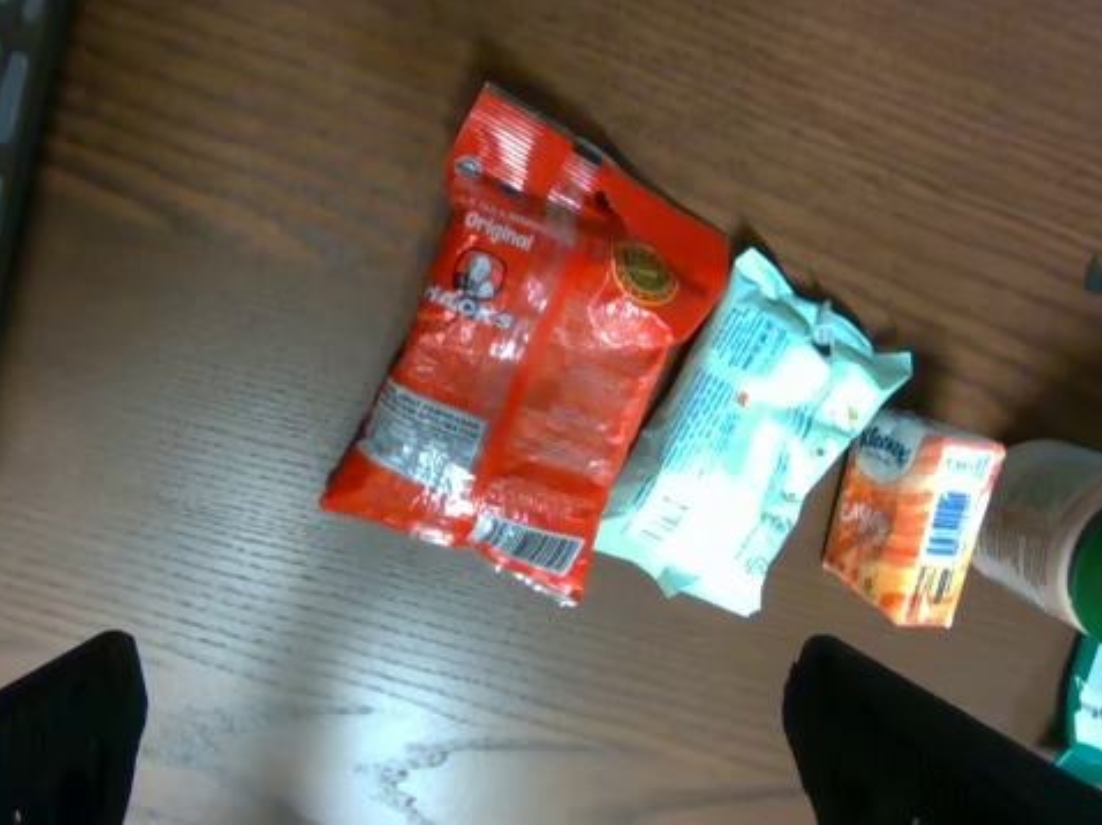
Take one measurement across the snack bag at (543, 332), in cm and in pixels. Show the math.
Physical size ≈ 15.0 cm
Edge pixels: (462, 544), (610, 161)
Size in the image = √((610 - 462)² + (544 - 161)²) = 411 px
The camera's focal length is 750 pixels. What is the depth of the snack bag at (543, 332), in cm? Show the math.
Distance = focal length × physical size / size in the image = 750 × 15.0 / 411 = 27.4 cm
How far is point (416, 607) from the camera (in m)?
0.319
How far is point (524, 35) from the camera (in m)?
0.272
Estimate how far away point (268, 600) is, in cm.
31.2
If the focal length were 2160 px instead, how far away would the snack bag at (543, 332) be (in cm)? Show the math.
Distance = focal length × physical size / size in the image = 2160 × 15.0 / 411 = 78.8 cm
